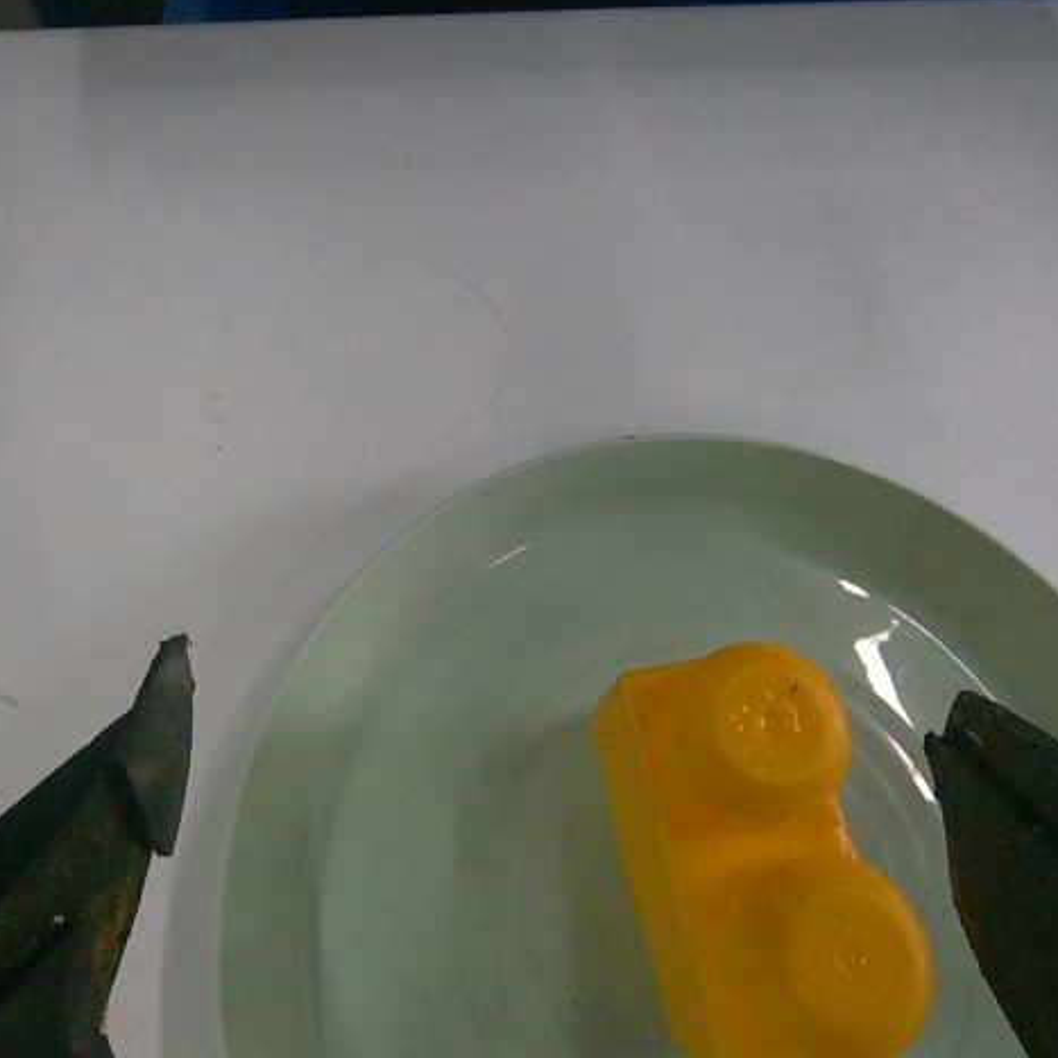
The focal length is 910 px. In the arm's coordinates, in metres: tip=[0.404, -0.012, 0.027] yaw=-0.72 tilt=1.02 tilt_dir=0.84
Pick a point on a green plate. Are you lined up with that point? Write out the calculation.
Green plate: at (424, 905)
Spot straight below the gripper: (520, 854)
Offset right in the picture ≈ -0.018 m
Offset up in the picture ≈ -0.009 m
Picture right, in the arm's axes = (cos(yaw), sin(yaw)) = (cos(-0.72), sin(-0.72)) = (0.752, -0.659)
Picture up, in the arm's axes = (-sin(yaw), cos(yaw)) = (0.659, 0.752)
Move = offset right × picture right + offset up × picture up = -0.018 × (0.752, -0.659) + (-0.009) × (0.659, 0.752) = (-0.019, 0.005) m
Target = tip + move = (0.404, -0.012) + (-0.019, 0.005) = (0.385, -0.007) m
Distance to move = √((-0.019)² + 0.005²) = 0.01965 m
Lined up (within 0.02 m)? 0.01965 < 0.02, so yes
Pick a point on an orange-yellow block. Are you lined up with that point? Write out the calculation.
Orange-yellow block: at (787, 950)
Spot straight below the gripper: (520, 854)
Offset right in the picture ≈ 0.033 m
Offset up in the picture ≈ -0.021 m
Picture right, in the arm's axes = (cos(yaw), sin(yaw)) = (cos(-0.72), sin(-0.72)) = (0.752, -0.659)
Picture up, in the arm's axes = (-sin(yaw), cos(yaw)) = (0.659, 0.752)
Move = offset right × picture right + offset up × picture up = 0.033 × (0.752, -0.659) + (-0.021) × (0.659, 0.752) = (0.011, -0.038) m
Target = tip + move = (0.404, -0.012) + (0.011, -0.038) = (0.415, -0.050) m
Distance to move = √(0.011² + (-0.038)²) = 0.040 m
Lined up (within 0.02 m)? 0.040 ≥ 0.02, so no
